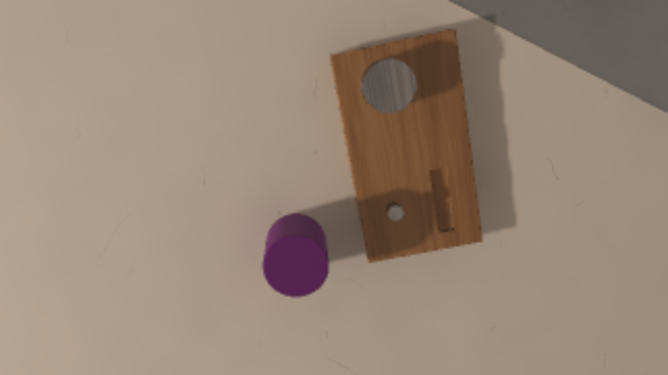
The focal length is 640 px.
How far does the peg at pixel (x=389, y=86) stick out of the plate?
0.012 meters

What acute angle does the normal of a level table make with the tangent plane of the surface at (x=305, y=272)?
90°

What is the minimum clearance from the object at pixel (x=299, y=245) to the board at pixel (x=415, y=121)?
0.018 meters

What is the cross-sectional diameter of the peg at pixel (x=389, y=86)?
0.023 meters

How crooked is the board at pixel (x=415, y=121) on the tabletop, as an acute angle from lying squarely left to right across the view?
79°

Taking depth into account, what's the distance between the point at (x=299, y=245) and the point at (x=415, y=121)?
0.079 meters

